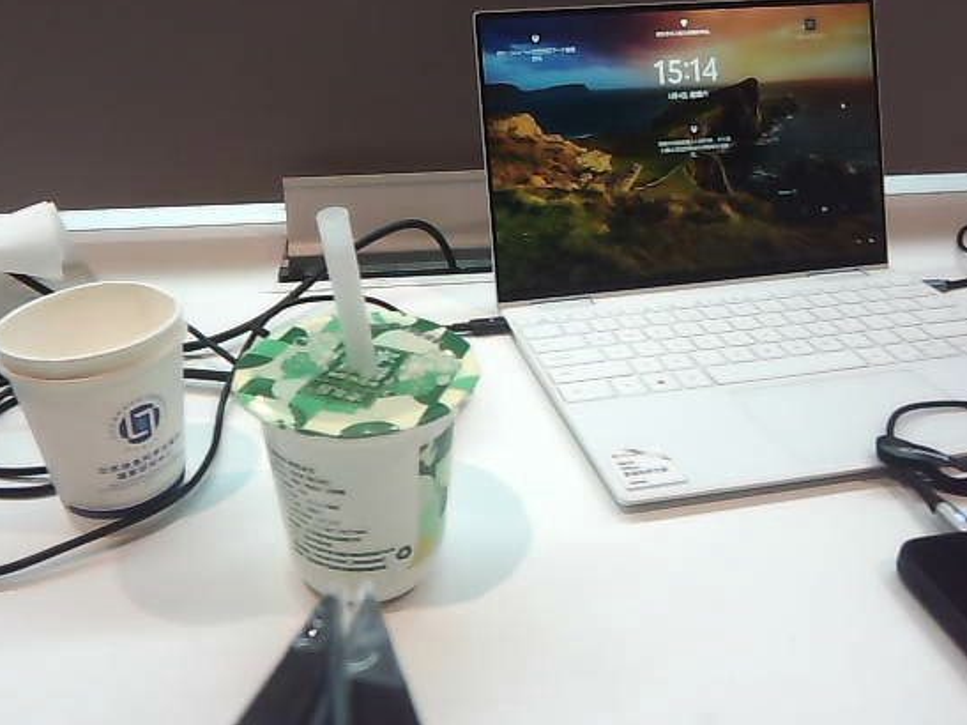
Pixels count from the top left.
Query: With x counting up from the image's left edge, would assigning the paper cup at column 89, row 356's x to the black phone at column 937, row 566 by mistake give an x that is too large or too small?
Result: Too small.
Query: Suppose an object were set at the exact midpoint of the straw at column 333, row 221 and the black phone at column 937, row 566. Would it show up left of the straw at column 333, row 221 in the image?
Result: No.
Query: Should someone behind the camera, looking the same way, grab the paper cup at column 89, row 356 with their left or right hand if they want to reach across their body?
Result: Right.
